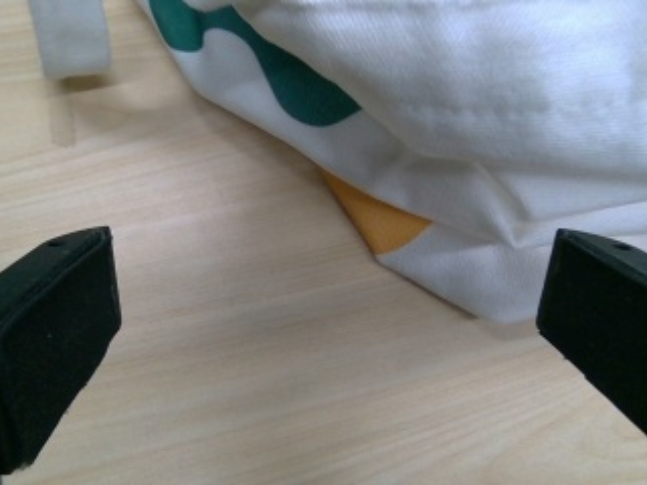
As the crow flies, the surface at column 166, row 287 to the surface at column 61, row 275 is 9.2 cm.
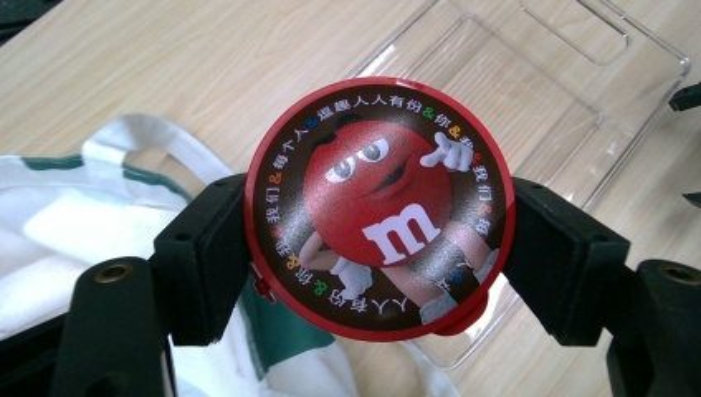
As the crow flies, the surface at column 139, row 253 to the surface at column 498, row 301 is 25.6 cm.
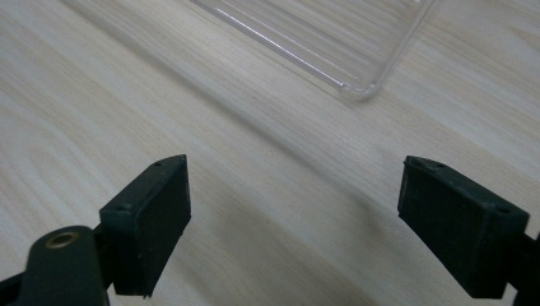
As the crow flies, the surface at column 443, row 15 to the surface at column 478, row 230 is 13.1 cm.
